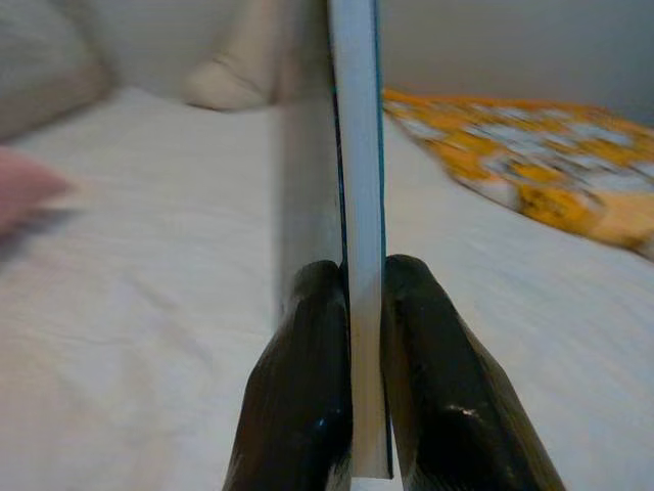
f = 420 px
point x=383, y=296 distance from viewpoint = 3.3 inches
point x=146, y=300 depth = 14.4 inches
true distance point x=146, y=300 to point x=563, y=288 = 16.6 inches
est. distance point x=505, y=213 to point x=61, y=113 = 35.4 inches
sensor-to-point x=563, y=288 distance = 17.4 inches
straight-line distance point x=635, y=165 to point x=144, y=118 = 40.9 inches
